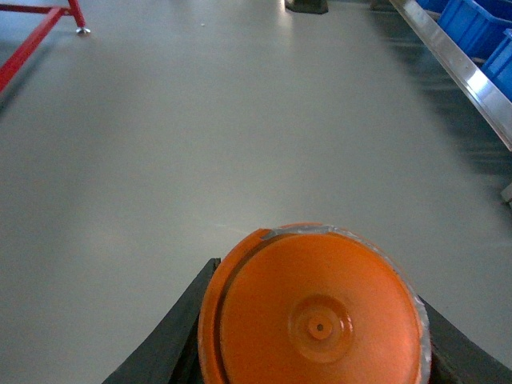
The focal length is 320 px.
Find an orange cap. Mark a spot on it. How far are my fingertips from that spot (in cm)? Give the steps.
Where the fingertips would meet: at (289, 272), depth ~ 10.1 cm
Orange cap: at (310, 306), depth ~ 6.5 cm
Forward = object depth - fingertip depth = 6.5 - 10.1 = -3.6 cm
Right of the fingertips ~ 0.1 cm
Down from the fingertips ~ -0.1 cm
Distance = sqrt(forward**2 + right**2 + down**2) = sqrt((-3.6)**2 + 0.1**2 + (-0.1)**2) = 3.6 cm
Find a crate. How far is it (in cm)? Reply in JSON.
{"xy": [475, 24], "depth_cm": 143.0}
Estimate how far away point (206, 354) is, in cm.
6.0
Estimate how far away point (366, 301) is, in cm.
6.5
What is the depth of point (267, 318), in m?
0.07
